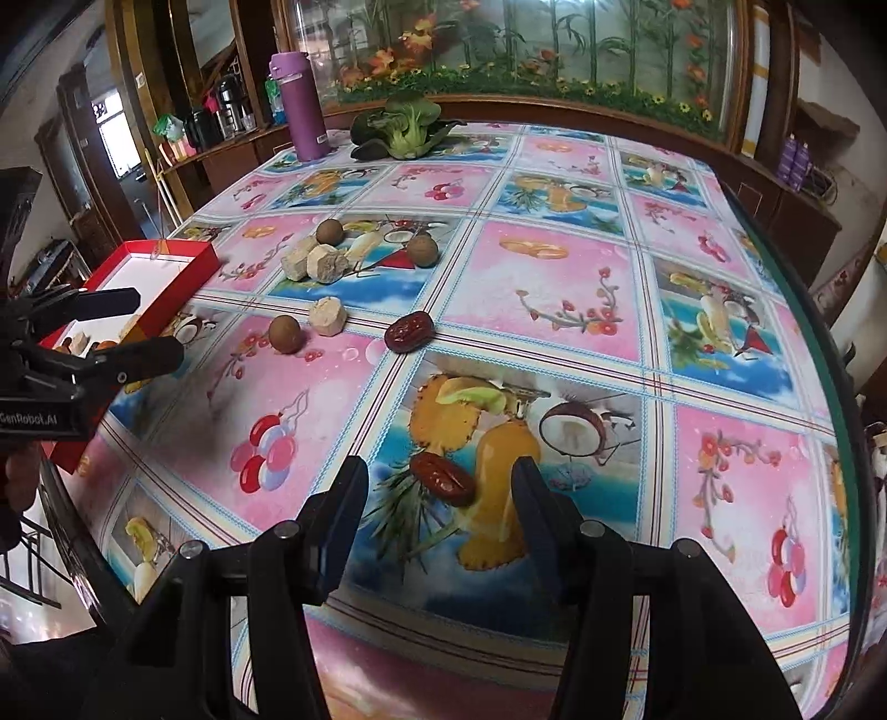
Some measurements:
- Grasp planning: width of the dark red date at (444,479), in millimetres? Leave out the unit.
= 16
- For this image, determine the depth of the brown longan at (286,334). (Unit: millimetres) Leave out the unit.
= 187
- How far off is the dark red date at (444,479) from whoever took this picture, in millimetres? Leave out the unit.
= 133
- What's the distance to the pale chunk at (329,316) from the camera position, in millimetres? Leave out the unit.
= 197
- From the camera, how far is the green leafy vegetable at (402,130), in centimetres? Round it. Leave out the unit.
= 37
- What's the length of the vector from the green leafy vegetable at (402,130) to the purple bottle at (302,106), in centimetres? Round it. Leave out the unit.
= 22
